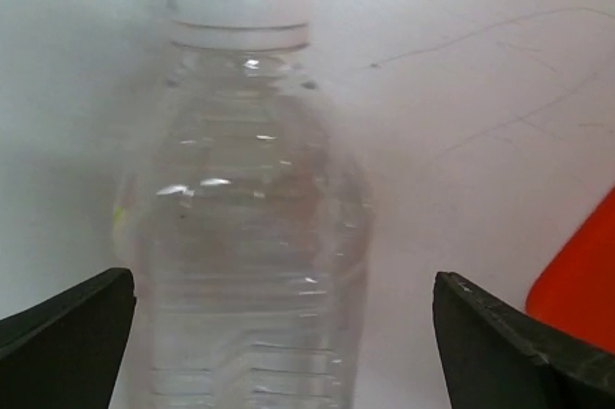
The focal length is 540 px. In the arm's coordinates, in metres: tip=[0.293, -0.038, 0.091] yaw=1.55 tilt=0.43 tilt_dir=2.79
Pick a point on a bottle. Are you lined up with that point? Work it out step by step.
Bottle: at (242, 272)
Where the gripper would land: (259, 171)
Error right in the picture ~ -0.009 m
Error up in the picture ~ -0.049 m
Picture right, in the arm's axes = (cos(yaw), sin(yaw)) = (cos(1.55), sin(1.55)) = (0.021, 1.000)
Picture up, in the arm's axes = (-sin(yaw), cos(yaw)) = (-1.000, 0.021)
Move = error right * picture right + error up * picture up = -0.009 * (0.021, 1.000) + (-0.049) * (-1.000, 0.021) = (0.049, -0.010) m
New position = tip + move = (0.293, -0.038) + (0.049, -0.010) = (0.342, -0.048) m
Distance to move = sqrt(0.049**2 + (-0.010)**2) = 0.050 m
Lined up (within 0.02 m)? 0.050 >= 0.02, so no
